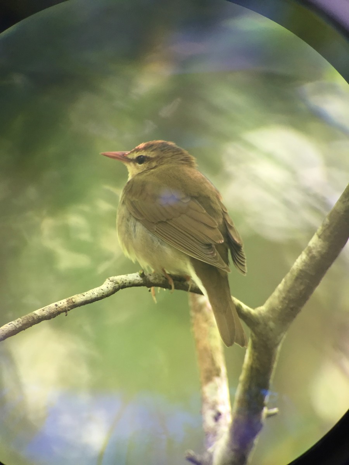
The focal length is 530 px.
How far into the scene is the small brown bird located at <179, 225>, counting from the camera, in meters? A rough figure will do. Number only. 0.27
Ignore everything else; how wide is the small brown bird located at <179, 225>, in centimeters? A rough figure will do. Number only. 6
